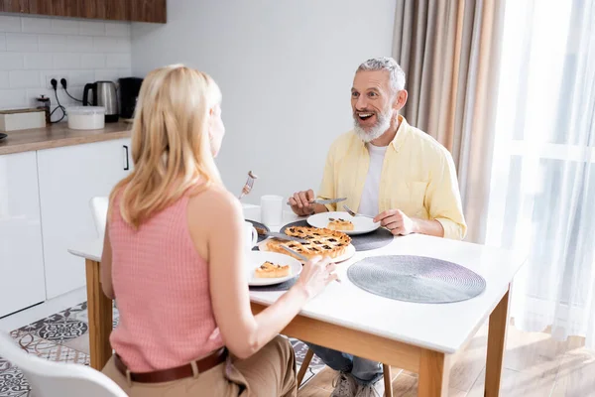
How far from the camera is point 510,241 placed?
312 centimetres

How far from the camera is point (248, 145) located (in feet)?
12.9

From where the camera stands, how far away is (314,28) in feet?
11.5

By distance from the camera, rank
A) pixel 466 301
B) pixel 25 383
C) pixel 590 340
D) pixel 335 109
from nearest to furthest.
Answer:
1. pixel 466 301
2. pixel 25 383
3. pixel 590 340
4. pixel 335 109

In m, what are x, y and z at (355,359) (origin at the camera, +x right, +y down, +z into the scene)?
(0.21, 0.59, 2.23)

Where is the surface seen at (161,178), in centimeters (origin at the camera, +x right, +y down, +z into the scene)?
(-29, -4, 128)

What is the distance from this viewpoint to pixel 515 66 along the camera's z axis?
2.97 metres

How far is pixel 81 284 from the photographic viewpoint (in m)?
3.44

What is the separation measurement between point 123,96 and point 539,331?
115 inches

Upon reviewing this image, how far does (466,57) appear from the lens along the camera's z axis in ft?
9.79

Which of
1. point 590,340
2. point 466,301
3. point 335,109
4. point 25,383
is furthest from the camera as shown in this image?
point 335,109

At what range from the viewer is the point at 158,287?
1295mm

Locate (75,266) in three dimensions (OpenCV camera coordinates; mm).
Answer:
(-1231, 377, 3367)

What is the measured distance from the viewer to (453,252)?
188 centimetres

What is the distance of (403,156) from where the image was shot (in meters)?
2.39

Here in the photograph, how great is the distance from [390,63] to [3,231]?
201 centimetres

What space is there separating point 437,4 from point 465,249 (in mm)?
1585

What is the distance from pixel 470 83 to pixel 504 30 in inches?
11.5

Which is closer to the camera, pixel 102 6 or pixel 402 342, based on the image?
pixel 402 342

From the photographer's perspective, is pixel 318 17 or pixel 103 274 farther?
pixel 318 17

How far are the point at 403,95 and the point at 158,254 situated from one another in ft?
4.78

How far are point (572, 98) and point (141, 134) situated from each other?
226 centimetres

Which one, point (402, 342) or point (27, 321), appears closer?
point (402, 342)
